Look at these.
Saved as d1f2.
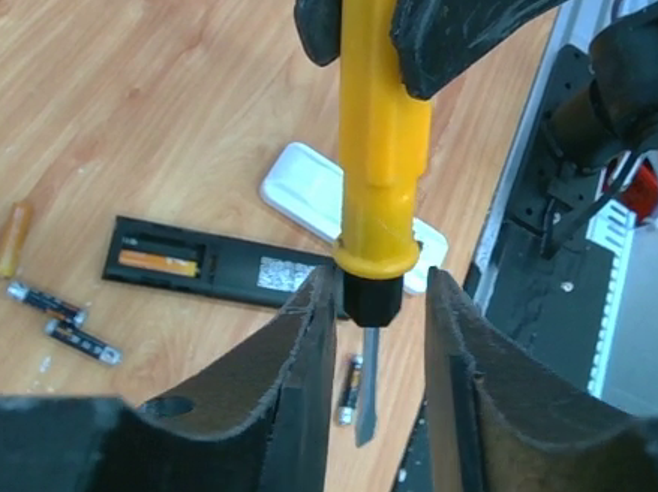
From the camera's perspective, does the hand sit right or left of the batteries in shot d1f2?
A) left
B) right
B)
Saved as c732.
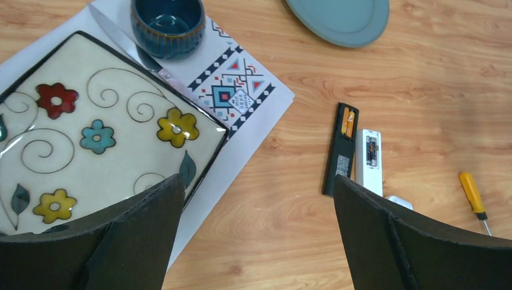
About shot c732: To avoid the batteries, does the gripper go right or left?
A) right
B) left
B)
